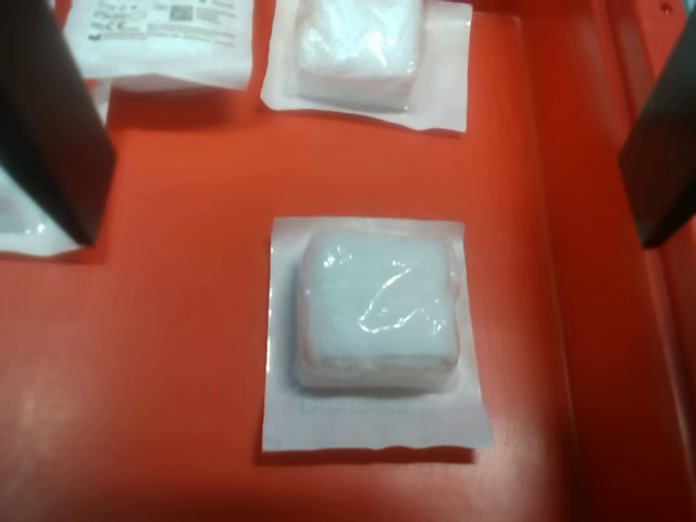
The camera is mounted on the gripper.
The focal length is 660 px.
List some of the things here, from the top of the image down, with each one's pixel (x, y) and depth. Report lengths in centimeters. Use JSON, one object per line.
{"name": "white gauze package", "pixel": [138, 45], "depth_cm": 24.7}
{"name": "white gauze package", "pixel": [402, 62], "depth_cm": 26.0}
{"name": "white gauze package", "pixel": [25, 228], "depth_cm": 23.4}
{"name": "white gauze package", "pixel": [371, 344], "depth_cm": 20.1}
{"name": "red plastic bin", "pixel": [132, 364], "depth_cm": 22.0}

